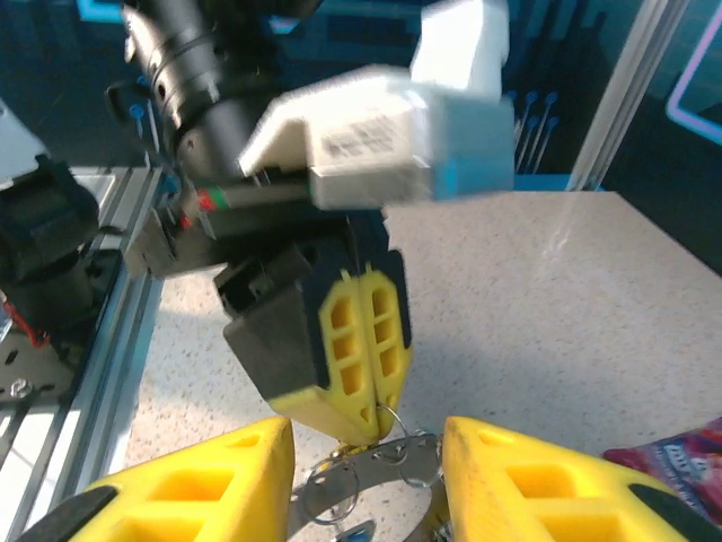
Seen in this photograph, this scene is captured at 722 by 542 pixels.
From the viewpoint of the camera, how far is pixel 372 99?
0.339 feet

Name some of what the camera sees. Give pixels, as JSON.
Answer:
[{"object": "keyring", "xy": [404, 456]}]

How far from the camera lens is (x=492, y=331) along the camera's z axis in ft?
1.52

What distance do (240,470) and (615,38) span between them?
82.8cm

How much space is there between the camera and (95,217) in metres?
0.36

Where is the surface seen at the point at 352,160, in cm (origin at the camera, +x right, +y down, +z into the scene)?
(-0.3, -2.8, 11.0)

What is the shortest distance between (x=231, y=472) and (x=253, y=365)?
0.10 m

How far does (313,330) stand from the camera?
139 mm

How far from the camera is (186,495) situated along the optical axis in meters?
0.07

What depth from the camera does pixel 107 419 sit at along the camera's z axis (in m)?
0.35

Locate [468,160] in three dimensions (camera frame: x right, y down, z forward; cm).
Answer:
(2.4, -2.6, 10.0)

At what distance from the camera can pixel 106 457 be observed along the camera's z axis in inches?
12.73

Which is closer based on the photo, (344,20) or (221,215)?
(221,215)

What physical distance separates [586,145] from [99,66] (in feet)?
2.48

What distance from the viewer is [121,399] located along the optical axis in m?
0.36

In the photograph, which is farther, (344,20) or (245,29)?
(344,20)

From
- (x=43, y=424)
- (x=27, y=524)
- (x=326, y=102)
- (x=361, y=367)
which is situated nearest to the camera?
(x=326, y=102)

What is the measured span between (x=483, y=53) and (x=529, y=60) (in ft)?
2.15
